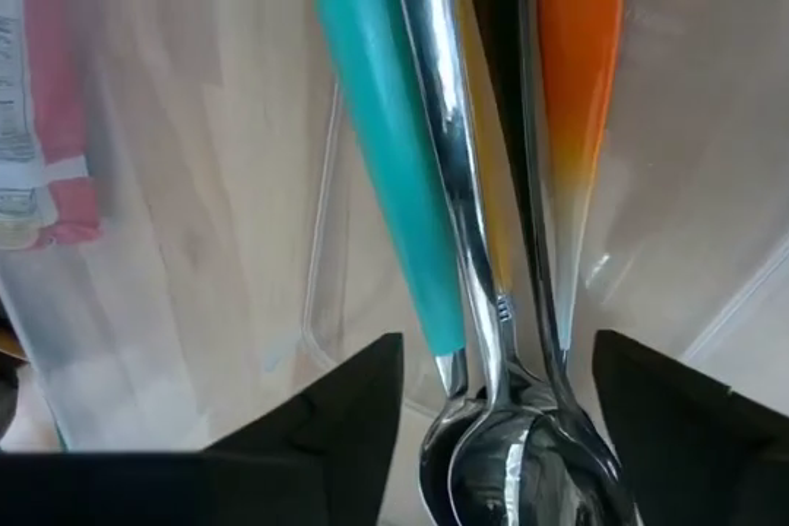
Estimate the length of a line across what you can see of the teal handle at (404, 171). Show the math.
Real size ≈ 1.3 cm
Endpoints: (372, 181), (436, 162)
Apparent size = sqrt((436 - 372)^2 + (181 - 162)^2) = 67 px
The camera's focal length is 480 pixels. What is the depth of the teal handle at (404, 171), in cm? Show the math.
Depth = focal length * real size / apparent size = 480 * 1.3 / 67 = 9.3 cm
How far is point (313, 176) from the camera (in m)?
0.146
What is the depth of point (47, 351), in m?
0.274
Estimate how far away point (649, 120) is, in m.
0.108
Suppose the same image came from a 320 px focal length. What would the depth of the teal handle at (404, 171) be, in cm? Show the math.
Depth = focal length * real size / apparent size = 320 * 1.3 / 67 = 6.2 cm
